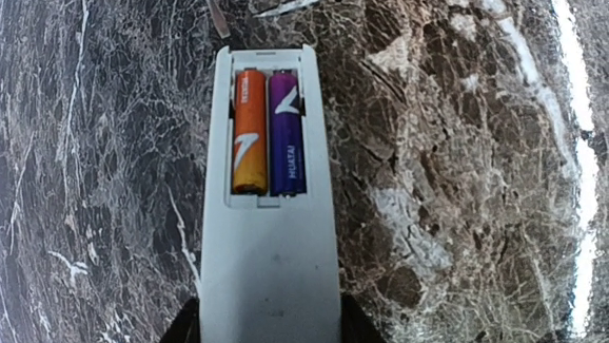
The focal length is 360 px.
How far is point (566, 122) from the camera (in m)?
0.090
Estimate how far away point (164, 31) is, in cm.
18.7
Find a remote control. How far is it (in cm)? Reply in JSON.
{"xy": [270, 268], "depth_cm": 8.5}
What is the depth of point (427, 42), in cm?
11.7
